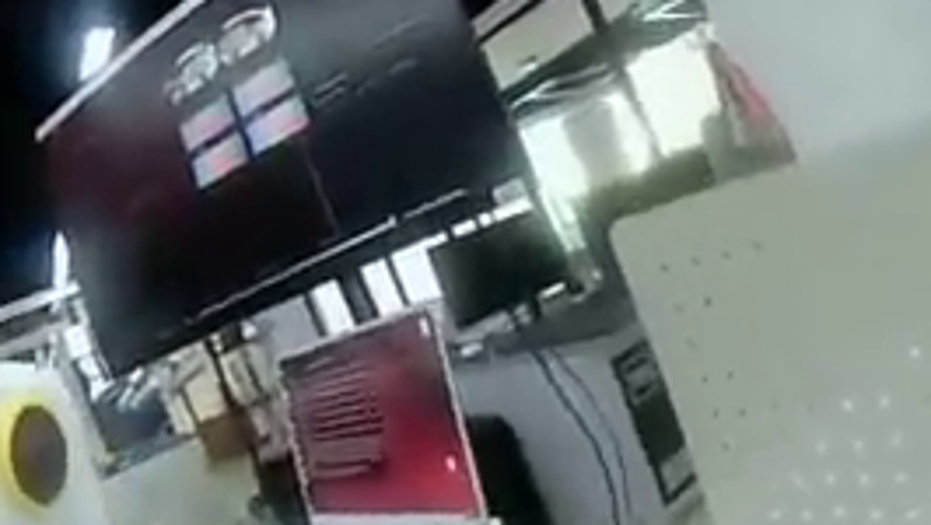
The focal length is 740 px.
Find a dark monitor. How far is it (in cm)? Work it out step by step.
Pixel: (502, 267)
Edge pixels: (441, 287), (560, 245)
Apparent size = sqrt((560 - 441)^2 + (287 - 245)^2) = 126 px
Actual size: about 55.5 cm
Depth = focal length * actual size / apparent size = 740 * 55.5 / 126 = 326.0 cm
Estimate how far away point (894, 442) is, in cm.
37.2
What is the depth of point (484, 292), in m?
3.008
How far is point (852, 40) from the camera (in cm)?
239.8
